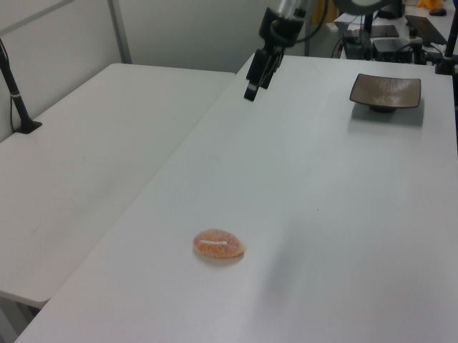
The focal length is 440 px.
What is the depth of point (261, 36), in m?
0.829
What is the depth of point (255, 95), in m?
0.865
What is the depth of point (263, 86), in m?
0.947
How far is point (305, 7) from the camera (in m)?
0.779
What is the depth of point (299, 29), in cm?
81.8
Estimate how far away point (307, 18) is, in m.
0.801
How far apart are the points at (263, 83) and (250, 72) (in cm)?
12.7
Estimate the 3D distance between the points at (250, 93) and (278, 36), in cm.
12.0
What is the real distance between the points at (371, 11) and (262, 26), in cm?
20.9
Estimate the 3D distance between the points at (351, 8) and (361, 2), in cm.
2.1
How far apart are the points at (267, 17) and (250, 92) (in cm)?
14.3
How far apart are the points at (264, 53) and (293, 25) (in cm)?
7.4
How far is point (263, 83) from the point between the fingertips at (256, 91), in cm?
4.3
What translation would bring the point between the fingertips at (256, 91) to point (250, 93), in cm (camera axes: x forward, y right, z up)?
-5.1, -1.5, -1.4
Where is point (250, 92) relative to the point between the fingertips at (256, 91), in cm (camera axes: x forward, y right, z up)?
-5.2, -1.6, -1.1
